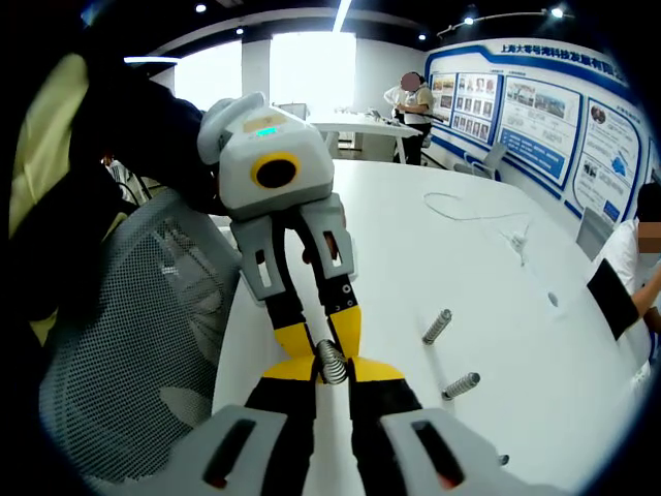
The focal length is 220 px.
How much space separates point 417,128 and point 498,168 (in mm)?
1171

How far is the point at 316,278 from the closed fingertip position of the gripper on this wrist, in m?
0.056

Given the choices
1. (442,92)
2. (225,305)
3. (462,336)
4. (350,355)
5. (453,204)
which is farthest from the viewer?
(442,92)

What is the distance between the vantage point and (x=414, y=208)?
19.42 inches

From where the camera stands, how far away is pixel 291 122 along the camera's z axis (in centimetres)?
10.3

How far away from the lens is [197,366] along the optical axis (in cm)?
20.2

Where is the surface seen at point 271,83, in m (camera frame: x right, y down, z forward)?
(-1.284, -3.510, 3.256)

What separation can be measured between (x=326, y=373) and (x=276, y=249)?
9.0 centimetres

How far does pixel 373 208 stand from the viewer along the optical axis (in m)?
0.479

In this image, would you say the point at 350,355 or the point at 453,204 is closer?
the point at 350,355

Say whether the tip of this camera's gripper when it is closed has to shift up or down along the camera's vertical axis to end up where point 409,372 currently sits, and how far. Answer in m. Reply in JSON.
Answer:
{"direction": "down", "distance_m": 0.069}

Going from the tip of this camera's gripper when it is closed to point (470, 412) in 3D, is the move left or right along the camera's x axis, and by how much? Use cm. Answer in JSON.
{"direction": "right", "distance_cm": 14.8}

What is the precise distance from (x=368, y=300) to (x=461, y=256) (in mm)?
218

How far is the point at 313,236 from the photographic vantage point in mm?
151

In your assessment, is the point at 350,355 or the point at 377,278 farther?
the point at 377,278

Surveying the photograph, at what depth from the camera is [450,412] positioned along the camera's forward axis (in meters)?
0.164

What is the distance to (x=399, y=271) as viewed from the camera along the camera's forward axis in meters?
0.330

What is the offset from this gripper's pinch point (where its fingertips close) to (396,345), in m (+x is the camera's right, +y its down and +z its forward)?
(0.069, 0.045, 0.109)

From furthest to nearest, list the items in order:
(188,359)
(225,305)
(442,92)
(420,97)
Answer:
(442,92)
(420,97)
(225,305)
(188,359)

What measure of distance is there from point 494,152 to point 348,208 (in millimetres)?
2608

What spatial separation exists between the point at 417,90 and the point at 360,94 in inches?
86.63

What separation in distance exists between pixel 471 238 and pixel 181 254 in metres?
0.537

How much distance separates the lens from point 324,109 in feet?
12.155

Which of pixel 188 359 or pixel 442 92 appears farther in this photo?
pixel 442 92

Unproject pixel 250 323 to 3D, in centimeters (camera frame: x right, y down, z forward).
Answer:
(-10.5, 8.5, 24.9)

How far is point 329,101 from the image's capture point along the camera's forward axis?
3609mm

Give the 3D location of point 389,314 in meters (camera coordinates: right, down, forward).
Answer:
(0.072, 0.077, 0.269)
